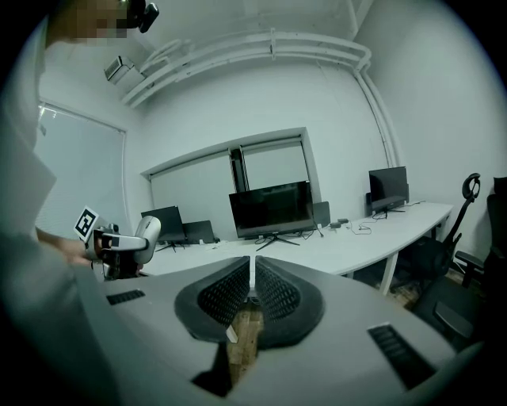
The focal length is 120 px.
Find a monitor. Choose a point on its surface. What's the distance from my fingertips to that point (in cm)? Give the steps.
Where the fingertips would meet: pixel (247, 257), depth ~ 10.7 cm
Monitor: pixel (282, 209), depth ~ 87.3 cm
Forward = object depth - fingertip depth = 87.3 - 10.7 = 76.6 cm
Right of the fingertips ~ 21.2 cm
Down from the fingertips ~ 1.2 cm
Straight-line distance = sqrt(forward**2 + right**2 + down**2) = sqrt(76.6**2 + 21.2**2 + 1.2**2) = 79.5 cm
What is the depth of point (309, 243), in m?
0.82
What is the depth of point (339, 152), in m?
1.03
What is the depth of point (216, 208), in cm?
134.1
